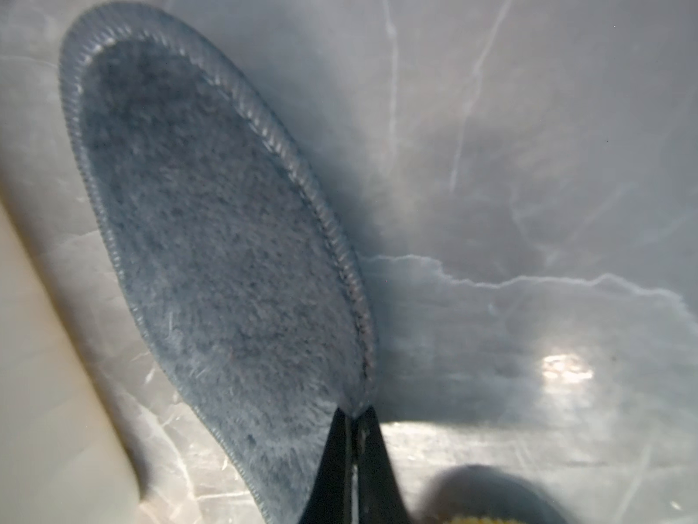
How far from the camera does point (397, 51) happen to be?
7.0cm

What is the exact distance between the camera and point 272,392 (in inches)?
4.17

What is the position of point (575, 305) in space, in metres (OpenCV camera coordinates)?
(0.057, 0.010, 0.072)

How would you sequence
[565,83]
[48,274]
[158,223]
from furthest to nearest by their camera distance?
1. [48,274]
2. [158,223]
3. [565,83]

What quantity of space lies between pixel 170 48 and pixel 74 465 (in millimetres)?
159

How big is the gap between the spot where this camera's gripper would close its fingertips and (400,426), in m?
0.015

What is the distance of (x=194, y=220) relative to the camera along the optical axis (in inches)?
3.60

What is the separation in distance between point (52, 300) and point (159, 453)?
86mm

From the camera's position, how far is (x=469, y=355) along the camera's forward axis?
8.5 cm

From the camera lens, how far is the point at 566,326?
74 mm

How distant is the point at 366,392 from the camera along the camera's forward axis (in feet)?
0.300

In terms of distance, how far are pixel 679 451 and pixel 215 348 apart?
0.137 meters

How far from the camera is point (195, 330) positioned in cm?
10.8

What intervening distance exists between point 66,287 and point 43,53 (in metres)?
0.090

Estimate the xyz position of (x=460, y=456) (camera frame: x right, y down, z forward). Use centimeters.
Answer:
(3.6, 5.8, 9.4)

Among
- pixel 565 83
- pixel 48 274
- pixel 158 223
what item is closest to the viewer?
pixel 565 83

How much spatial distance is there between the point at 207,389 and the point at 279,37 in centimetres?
11.4

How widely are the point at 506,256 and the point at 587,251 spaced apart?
0.69 inches

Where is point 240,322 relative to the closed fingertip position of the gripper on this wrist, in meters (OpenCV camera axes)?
(-0.040, -0.030, 0.005)

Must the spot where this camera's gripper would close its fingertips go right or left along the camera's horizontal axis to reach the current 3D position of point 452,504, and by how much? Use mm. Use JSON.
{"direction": "right", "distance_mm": 32}

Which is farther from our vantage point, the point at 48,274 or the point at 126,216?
the point at 48,274

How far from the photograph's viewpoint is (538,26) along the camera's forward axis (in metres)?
0.061

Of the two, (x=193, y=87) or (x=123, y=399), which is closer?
(x=193, y=87)

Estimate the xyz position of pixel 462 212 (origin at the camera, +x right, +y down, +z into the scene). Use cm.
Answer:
(3.0, -1.2, 7.5)

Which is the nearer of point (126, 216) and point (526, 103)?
point (526, 103)

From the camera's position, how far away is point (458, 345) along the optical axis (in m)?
0.085

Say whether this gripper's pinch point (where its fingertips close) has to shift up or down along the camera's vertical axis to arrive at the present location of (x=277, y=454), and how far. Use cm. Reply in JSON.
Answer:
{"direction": "down", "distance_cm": 1.8}
